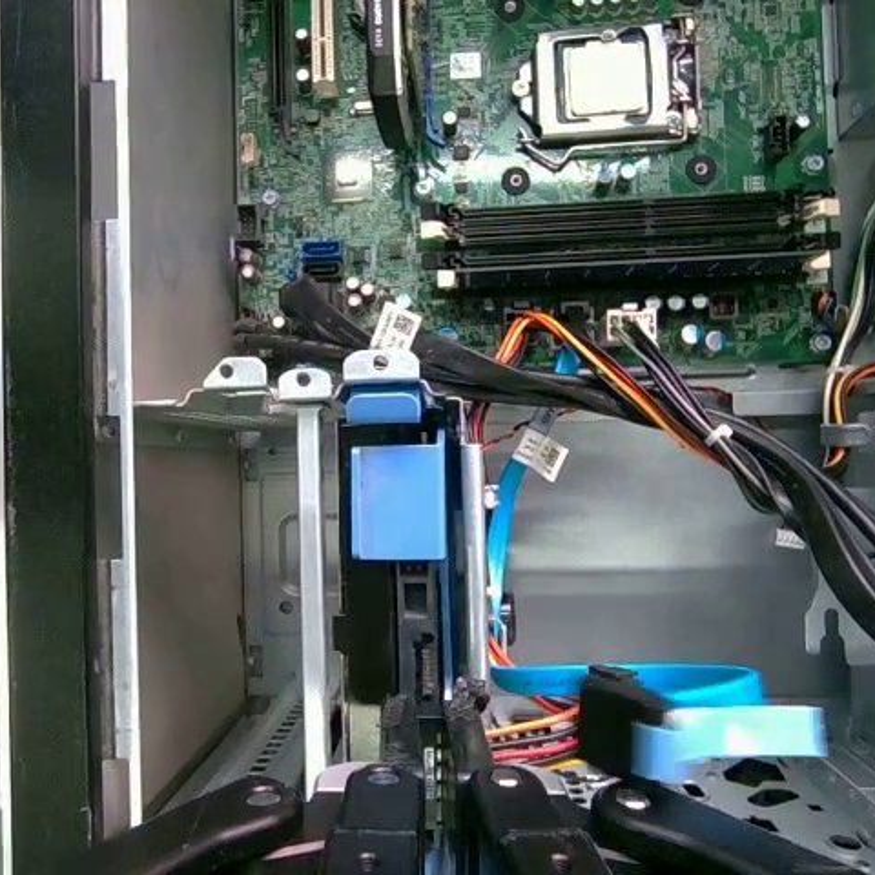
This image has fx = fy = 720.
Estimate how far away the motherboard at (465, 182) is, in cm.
29.5
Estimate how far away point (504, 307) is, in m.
0.296
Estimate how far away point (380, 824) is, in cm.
9.5
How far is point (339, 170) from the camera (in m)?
0.308
